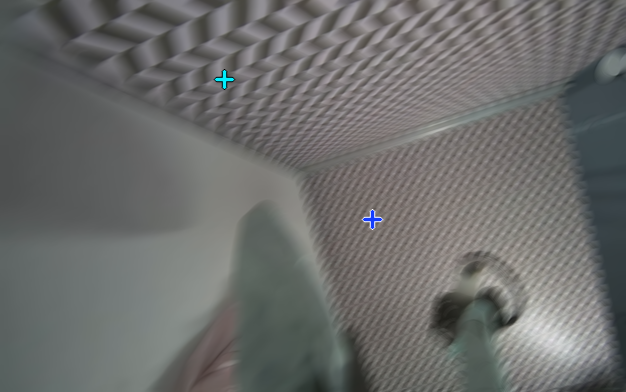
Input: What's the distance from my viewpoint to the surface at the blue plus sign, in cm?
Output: 81.8 cm
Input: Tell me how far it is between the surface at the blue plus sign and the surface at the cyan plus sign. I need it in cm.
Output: 65.0 cm
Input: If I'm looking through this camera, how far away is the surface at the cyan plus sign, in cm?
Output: 27.2 cm
